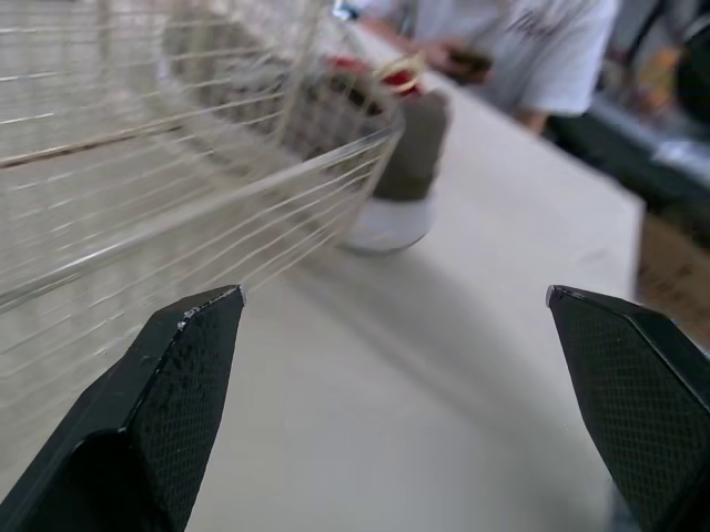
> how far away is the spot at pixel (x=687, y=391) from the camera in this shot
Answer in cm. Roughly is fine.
It's roughly 6 cm from the lens.
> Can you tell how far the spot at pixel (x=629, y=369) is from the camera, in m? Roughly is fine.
Estimated at 0.07 m.
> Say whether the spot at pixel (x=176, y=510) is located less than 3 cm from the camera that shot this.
no
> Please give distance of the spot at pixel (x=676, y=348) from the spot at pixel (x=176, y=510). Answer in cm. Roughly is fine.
8 cm or so.
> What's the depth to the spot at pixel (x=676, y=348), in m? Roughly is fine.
Estimated at 0.07 m.
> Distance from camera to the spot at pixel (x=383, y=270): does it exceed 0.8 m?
no
